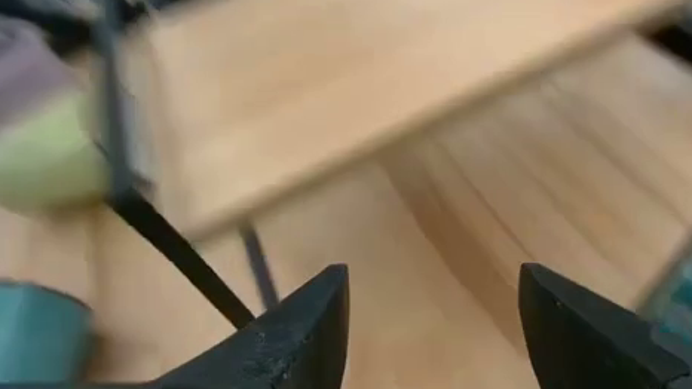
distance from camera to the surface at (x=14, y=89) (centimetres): 49.0
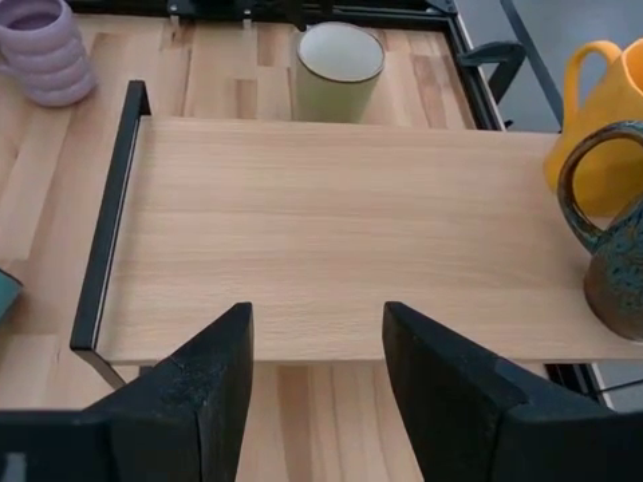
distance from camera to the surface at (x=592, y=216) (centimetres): 36.3
